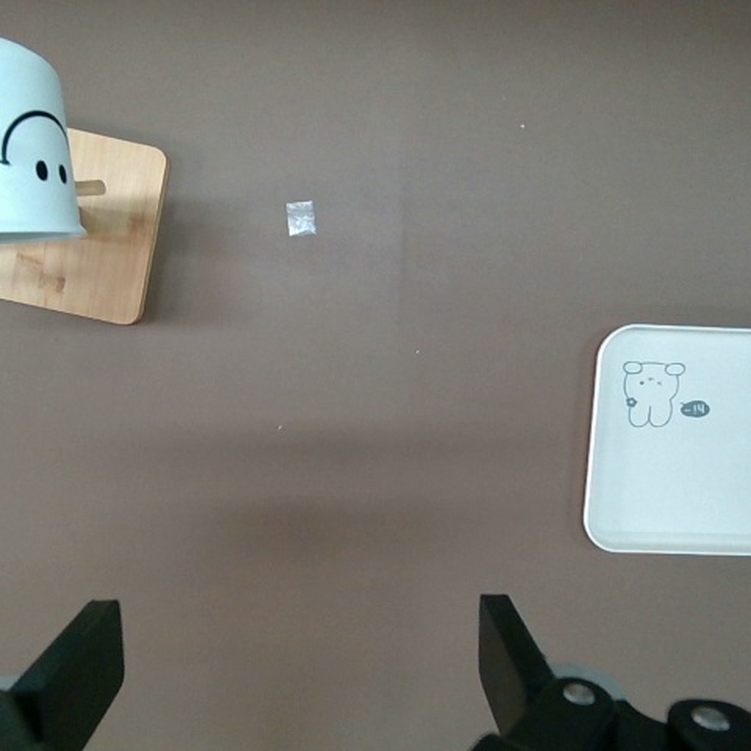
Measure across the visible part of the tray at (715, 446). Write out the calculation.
True size ≈ 21.8 cm
Opposite edges: (710, 552), (716, 329)
Apparent size = sqrt((716 - 710)^2 + (552 - 329)^2) = 223 px
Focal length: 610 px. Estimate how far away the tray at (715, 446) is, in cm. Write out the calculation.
Distance = focal length * true size / apparent size = 610 * 21.8 / 223 = 59.6 cm
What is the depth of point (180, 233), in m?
0.551
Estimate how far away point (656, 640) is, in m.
0.603
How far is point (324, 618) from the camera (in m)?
0.595
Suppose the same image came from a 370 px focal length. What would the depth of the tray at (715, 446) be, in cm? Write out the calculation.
Distance = focal length * true size / apparent size = 370 * 21.8 / 223 = 36.2 cm
